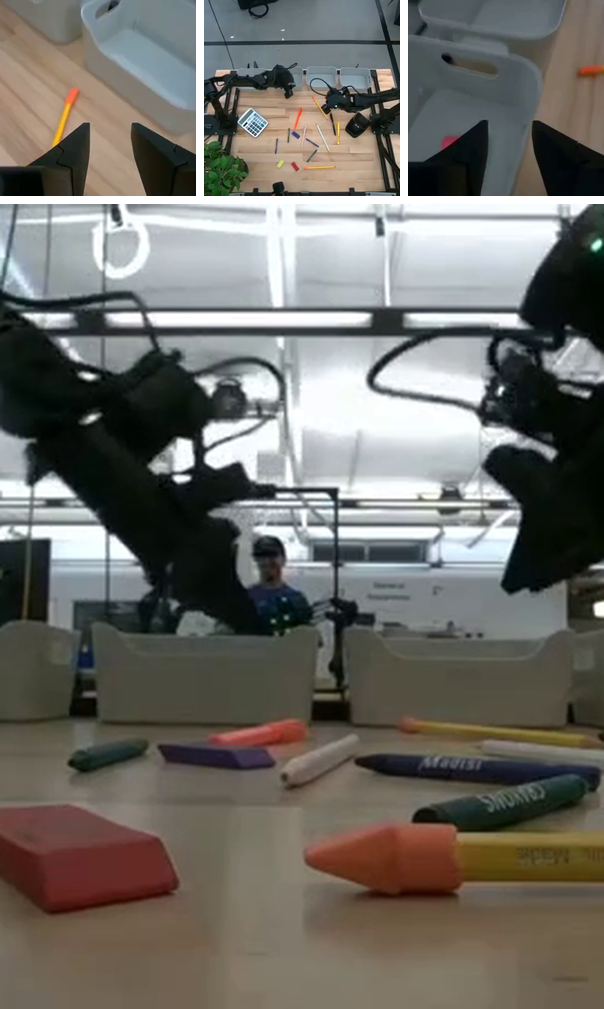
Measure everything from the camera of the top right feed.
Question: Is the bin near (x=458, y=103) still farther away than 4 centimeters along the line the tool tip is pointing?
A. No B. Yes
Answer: B

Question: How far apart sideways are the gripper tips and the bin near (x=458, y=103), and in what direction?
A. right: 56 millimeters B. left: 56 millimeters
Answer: B

